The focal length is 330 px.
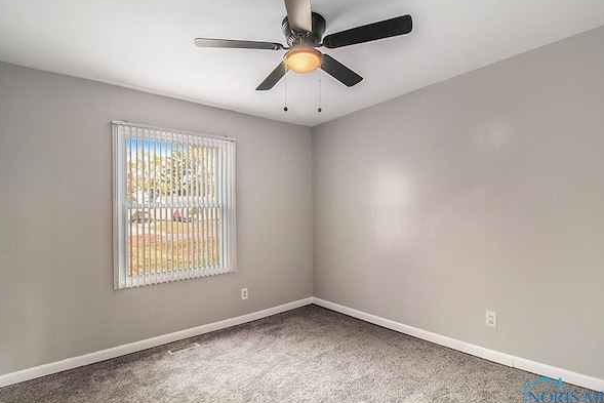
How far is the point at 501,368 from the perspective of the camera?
2.56 meters

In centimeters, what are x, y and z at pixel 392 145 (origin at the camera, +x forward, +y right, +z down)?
(354, 97, -60)

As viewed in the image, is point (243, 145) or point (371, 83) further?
point (243, 145)

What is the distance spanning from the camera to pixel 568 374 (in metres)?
2.30

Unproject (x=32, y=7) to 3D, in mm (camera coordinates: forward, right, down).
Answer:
(1945, -1569, -1127)

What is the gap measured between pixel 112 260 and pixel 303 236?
2.27 meters

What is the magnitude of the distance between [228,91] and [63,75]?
1.36m

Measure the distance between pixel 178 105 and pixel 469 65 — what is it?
9.01 ft

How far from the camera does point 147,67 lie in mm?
2704

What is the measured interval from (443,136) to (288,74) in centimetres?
154

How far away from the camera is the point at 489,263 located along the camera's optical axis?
2.74m

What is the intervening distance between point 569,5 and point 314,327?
11.0 ft

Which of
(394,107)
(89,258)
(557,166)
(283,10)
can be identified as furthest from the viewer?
(394,107)

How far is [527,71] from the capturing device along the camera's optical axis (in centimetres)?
254

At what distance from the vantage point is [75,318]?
2.77 metres

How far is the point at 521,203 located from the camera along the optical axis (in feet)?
8.41

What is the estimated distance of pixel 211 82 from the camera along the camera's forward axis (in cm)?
302

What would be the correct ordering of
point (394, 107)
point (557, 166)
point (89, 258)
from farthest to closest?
1. point (394, 107)
2. point (89, 258)
3. point (557, 166)

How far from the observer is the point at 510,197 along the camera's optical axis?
263 cm

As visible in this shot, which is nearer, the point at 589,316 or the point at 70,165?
the point at 589,316

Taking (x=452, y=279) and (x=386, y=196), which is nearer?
(x=452, y=279)

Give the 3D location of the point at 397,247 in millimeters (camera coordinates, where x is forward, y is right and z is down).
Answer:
(3473, 1013, 491)

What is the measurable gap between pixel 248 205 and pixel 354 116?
5.44 ft
